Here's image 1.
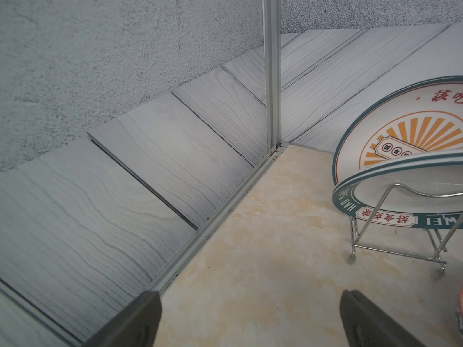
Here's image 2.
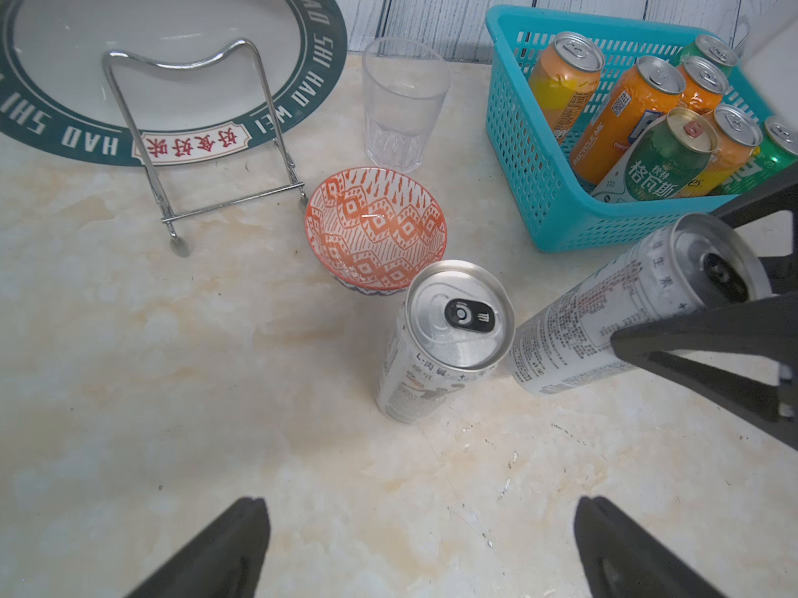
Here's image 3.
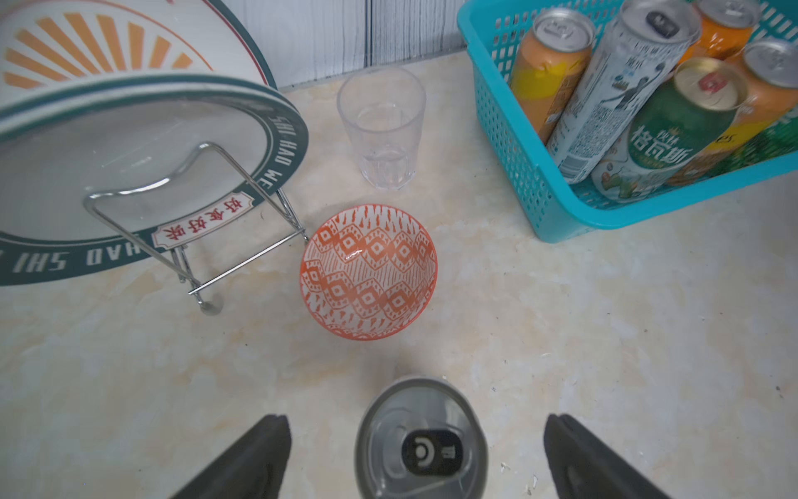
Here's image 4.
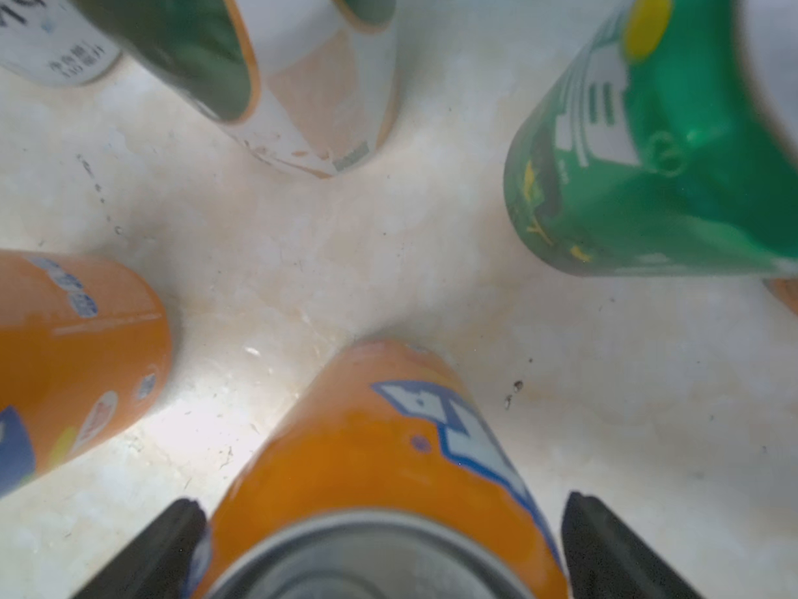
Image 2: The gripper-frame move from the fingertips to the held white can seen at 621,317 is 4 inches right, 1 inch up and 3 inches forward.
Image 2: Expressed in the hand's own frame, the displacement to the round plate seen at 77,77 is 7 inches left, 5 inches up and 6 inches forward.
